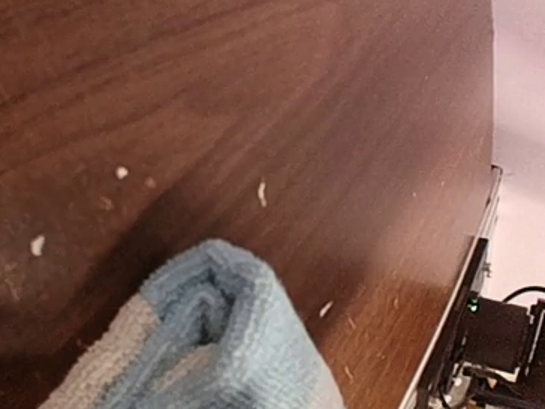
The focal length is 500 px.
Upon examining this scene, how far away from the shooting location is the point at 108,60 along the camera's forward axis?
8.3cm

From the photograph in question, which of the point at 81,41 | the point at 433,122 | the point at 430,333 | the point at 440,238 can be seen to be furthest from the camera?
the point at 430,333

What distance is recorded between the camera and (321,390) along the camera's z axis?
12.5 centimetres

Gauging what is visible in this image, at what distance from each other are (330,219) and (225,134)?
68mm

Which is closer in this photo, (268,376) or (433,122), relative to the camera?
(268,376)

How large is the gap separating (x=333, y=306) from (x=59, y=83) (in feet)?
0.463

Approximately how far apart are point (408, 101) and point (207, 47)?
0.144 m

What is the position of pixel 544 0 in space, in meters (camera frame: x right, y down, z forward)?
(0.272, -0.194, 0.421)

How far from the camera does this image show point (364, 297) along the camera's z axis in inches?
8.64

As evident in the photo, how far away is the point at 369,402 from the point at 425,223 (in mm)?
107

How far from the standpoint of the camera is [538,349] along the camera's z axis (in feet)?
1.248

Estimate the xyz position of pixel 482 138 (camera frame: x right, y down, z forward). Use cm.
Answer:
(19.2, -5.8, 43.0)

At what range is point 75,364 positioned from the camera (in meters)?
0.088

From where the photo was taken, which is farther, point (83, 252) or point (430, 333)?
point (430, 333)

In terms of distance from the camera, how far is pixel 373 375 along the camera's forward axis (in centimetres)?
25.9

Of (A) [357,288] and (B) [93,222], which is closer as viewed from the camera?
(B) [93,222]

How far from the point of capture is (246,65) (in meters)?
0.117

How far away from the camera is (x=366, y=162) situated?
0.628ft

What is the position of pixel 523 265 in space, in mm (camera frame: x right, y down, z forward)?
(338, 84, 620)

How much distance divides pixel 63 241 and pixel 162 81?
0.121ft

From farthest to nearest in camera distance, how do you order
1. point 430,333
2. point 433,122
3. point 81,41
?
point 430,333
point 433,122
point 81,41

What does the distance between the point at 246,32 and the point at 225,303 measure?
0.063 metres

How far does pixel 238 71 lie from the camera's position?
11.6cm
